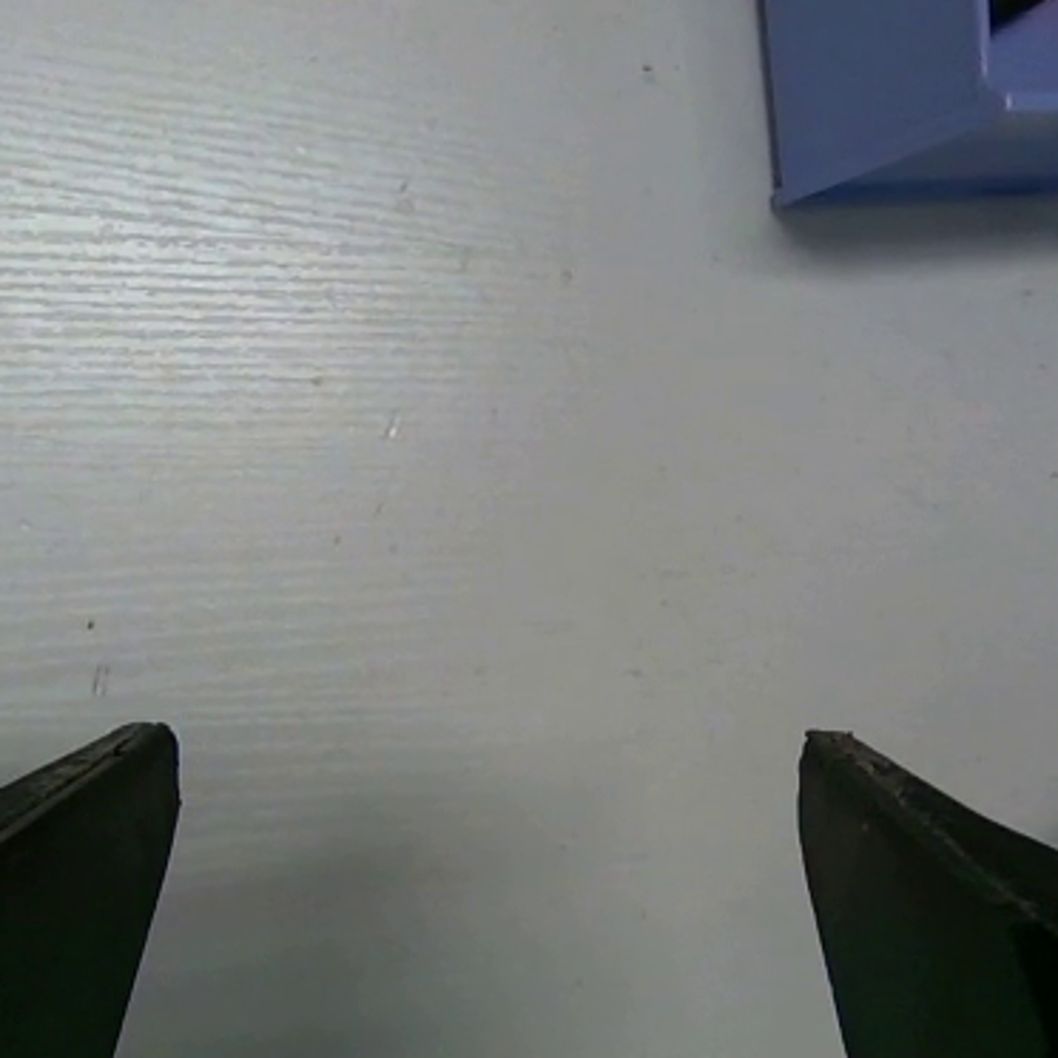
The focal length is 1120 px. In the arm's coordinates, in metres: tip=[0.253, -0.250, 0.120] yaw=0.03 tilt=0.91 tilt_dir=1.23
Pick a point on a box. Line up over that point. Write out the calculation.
Box: at (900, 98)
Going straight down, the gripper lands at: (298, 678)
Gap right in the picture ≈ 0.115 m
Gap up in the picture ≈ 0.124 m
Picture right, in the arm's axes = (cos(yaw), sin(yaw)) = (cos(0.03), sin(0.03)) = (1.000, 0.030)
Picture up, in the arm's axes = (-sin(yaw), cos(yaw)) = (-0.030, 1.000)
Move = gap right × picture right + gap up × picture up = 0.115 × (1.000, 0.030) + 0.124 × (-0.030, 1.000) = (0.111, 0.127) m
New position = tip + move = (0.253, -0.250) + (0.111, 0.127) = (0.364, -0.123) m
Length of the move = √(0.111² + 0.127²) = 0.169 m
Already lined up (within 0.02 m)? 0.169 ≥ 0.02, so no
